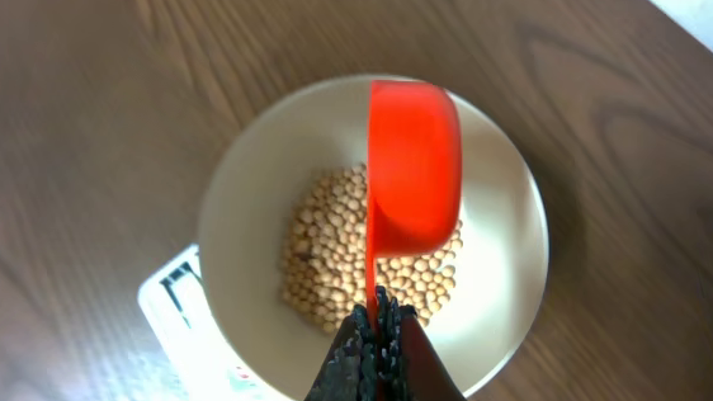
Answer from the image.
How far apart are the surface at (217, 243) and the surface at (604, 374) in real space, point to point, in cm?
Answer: Close to 25.6cm.
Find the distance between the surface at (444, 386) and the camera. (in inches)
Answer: About 2.4in from the camera.
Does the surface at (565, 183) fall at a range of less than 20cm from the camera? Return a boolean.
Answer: False
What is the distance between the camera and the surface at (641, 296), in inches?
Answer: That's 10.8in.
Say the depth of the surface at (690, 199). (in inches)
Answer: 11.4in.
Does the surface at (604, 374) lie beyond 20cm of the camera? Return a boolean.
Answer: True
